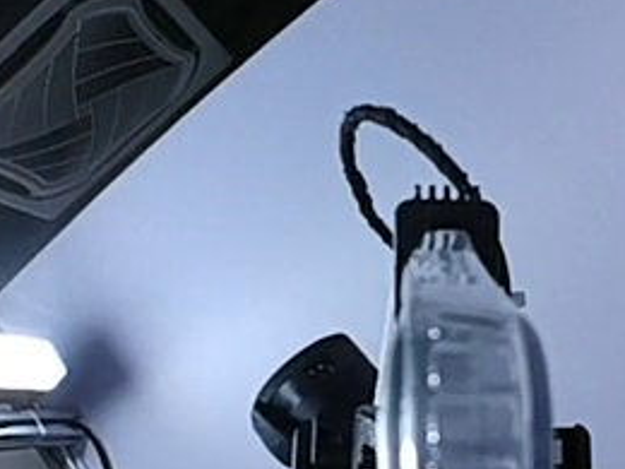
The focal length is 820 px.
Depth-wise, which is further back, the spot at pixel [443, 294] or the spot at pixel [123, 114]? spot at pixel [123, 114]
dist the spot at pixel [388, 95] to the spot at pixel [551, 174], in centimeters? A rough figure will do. 20
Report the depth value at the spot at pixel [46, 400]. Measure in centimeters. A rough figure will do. 85
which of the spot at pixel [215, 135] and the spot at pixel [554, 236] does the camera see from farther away spot at pixel [215, 135]
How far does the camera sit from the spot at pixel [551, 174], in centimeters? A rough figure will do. 81
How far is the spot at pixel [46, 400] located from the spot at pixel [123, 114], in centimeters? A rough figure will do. 213
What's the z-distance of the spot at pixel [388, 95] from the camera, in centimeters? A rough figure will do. 87
